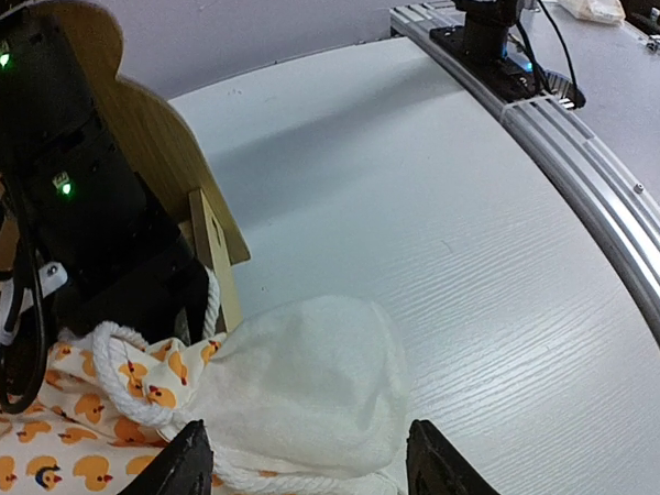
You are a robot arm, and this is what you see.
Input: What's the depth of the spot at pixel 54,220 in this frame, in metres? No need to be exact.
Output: 0.13
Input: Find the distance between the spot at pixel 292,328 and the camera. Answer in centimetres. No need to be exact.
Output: 15
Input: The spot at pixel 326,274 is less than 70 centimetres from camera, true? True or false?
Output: True
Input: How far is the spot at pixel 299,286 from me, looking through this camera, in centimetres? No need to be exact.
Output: 31
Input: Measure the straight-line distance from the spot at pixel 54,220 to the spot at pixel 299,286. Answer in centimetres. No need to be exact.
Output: 21
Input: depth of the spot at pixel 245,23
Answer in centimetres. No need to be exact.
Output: 49
